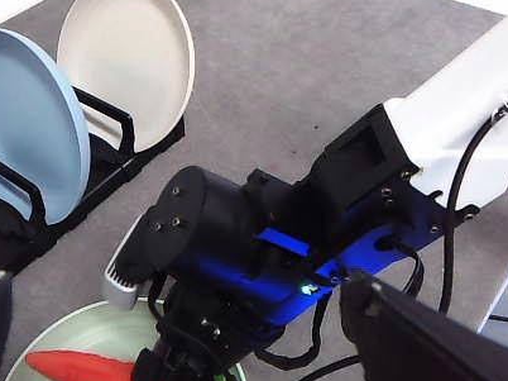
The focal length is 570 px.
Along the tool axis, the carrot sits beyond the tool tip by 26 cm.
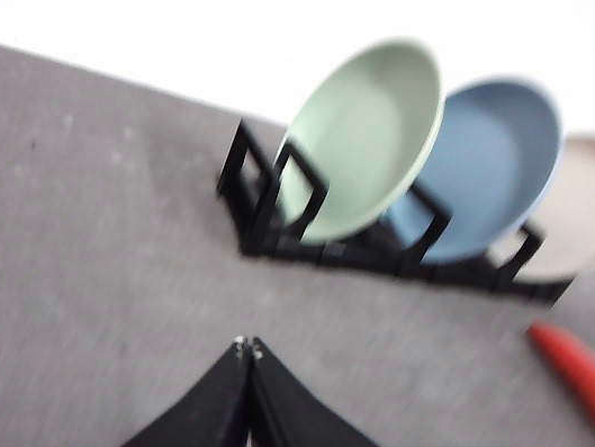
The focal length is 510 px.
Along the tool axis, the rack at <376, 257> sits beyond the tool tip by 35 cm.
